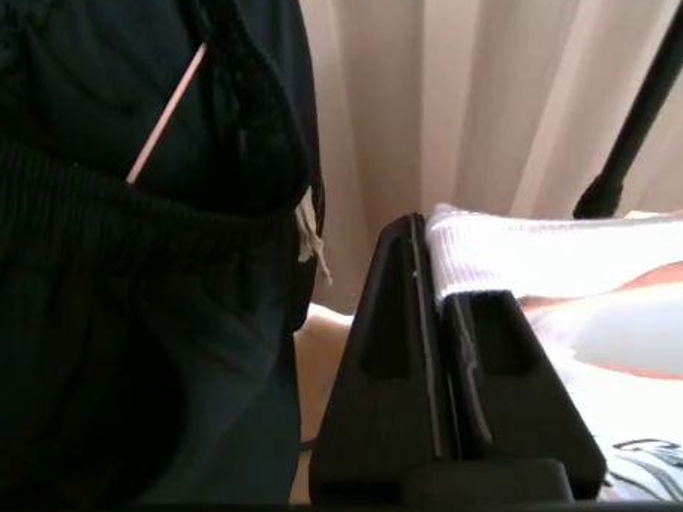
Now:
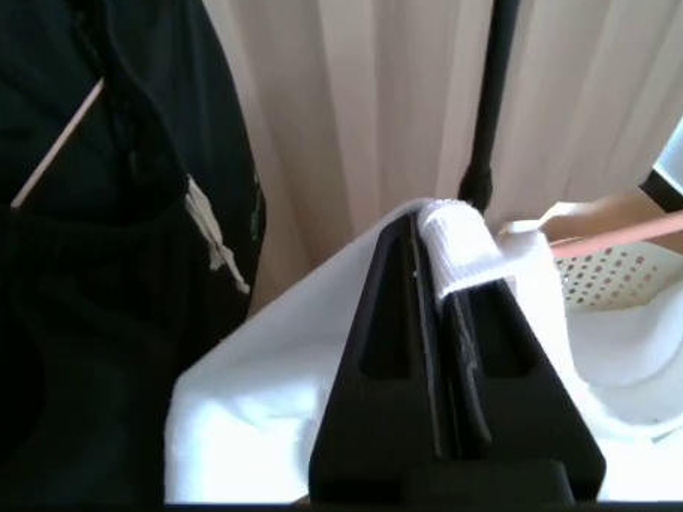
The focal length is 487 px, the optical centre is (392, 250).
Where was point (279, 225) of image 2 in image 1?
[347, 209]
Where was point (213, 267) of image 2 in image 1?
[301, 259]
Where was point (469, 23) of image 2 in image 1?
[585, 9]
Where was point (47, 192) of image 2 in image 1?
[150, 172]
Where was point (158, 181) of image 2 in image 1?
[269, 169]
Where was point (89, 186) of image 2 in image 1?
[193, 167]
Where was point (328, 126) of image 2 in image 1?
[413, 111]
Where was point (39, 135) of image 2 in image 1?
[148, 107]
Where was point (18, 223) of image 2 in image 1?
[126, 212]
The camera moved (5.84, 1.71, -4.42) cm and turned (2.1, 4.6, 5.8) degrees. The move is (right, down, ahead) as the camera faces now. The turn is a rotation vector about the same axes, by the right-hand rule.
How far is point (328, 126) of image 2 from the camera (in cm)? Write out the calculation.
In image 1: (413, 111)
Lens distortion: small
Corrected for the turn = (413, 111) rotated by (-2.1, -4.6, -5.8) degrees = (361, 131)
Disparity in x = 361 - 328 = 33 px
Pixels from centre = 361 - 392 = -31 px
Depth = (focal length * move right - pixels from centre * move ahead) / disparity = (487 * 5.84 - (-31) * (-4.42)) / 33 = (2844.08 - 137.02) / 33 = 2707.06 / 33 = 82.0 cm
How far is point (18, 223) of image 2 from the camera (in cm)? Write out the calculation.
In image 1: (126, 212)
Lens distortion: too large to triangulate
Estimated depth ≈ 24.7 cm
